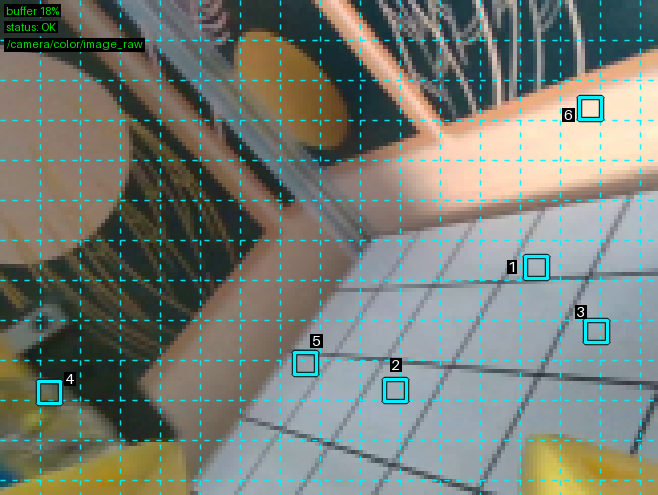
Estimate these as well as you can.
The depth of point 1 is 61 cm.
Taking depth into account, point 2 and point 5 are 19 cm apart.
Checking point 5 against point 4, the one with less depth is point 4.
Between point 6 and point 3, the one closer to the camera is point 3.
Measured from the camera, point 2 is 63 cm away.
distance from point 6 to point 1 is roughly 15 cm
